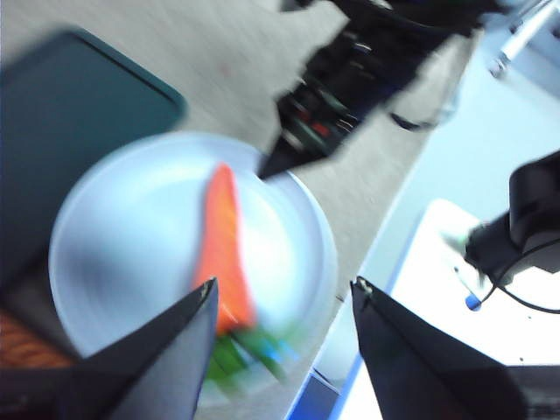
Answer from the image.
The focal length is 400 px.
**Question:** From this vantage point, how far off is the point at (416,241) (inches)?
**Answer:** 17.2 in

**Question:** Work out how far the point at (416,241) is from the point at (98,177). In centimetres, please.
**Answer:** 32.1 cm

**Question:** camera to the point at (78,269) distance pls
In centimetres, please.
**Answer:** 29.9 cm

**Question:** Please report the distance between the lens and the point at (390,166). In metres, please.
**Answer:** 0.492 m

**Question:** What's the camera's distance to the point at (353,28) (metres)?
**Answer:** 0.270 m

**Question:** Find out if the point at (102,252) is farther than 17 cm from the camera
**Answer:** Yep

